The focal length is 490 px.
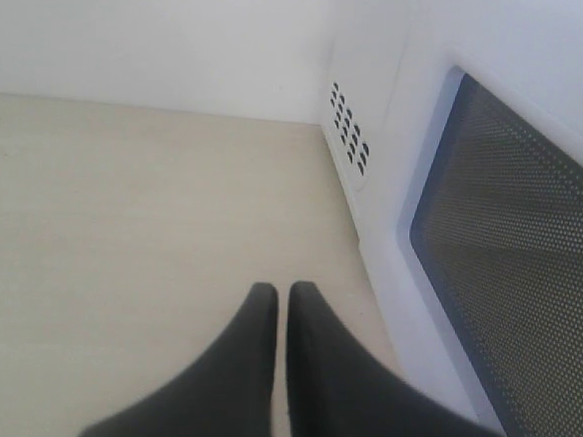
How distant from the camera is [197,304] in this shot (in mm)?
380

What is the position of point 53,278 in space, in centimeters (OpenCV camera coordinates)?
(-18.4, 4.6, 38.3)

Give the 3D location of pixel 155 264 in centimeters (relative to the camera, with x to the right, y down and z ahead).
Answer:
(-11.4, 3.9, 41.1)

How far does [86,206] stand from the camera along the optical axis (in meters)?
0.465

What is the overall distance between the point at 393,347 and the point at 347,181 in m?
0.192

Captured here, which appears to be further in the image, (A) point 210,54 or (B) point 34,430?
(A) point 210,54

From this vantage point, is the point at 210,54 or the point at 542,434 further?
the point at 210,54

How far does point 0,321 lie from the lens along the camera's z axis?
343mm

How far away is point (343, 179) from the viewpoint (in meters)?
0.520

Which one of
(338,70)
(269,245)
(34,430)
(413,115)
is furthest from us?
(338,70)

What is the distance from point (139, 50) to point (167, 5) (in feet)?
0.216

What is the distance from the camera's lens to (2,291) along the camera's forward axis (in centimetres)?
36.5

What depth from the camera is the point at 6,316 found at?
0.347 m

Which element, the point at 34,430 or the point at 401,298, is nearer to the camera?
the point at 34,430

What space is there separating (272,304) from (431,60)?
25.6cm

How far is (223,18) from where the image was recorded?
0.576 meters

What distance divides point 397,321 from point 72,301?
241 mm

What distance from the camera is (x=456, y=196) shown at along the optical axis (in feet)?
0.980

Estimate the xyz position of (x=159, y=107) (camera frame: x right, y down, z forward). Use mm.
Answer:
(-174, -146, 643)

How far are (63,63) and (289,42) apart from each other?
0.905ft

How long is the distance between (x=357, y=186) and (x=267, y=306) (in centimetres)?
37.7

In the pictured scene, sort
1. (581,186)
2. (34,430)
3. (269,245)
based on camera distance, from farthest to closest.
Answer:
(269,245) > (34,430) > (581,186)

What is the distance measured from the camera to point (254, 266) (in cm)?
42.5
